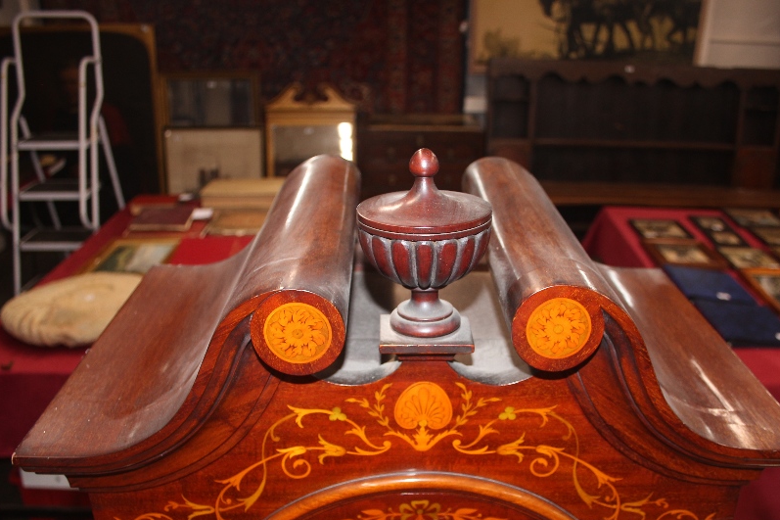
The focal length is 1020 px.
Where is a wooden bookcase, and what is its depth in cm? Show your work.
Pixel: (637, 120)
Edges: (487, 109), (778, 129)
Apparent size = sqrt((778 - 487)^2 + (129 - 109)^2) = 292 px
Real size ≈ 138.9 cm
Depth = focal length * real size / apparent size = 1020 * 138.9 / 292 = 485.2 cm
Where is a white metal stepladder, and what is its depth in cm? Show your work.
Pixel: (53, 142)
Edges: (20, 291), (59, 11)
Apparent size = sqrt((59 - 20)^2 + (291 - 11)^2) = 283 px
Real size ≈ 114.8 cm
Depth = focal length * real size / apparent size = 1020 * 114.8 / 283 = 413.8 cm
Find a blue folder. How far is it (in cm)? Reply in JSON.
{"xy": [747, 324], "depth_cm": 275.9}
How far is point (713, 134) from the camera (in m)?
4.950
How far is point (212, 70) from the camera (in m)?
4.978
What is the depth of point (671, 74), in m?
4.716
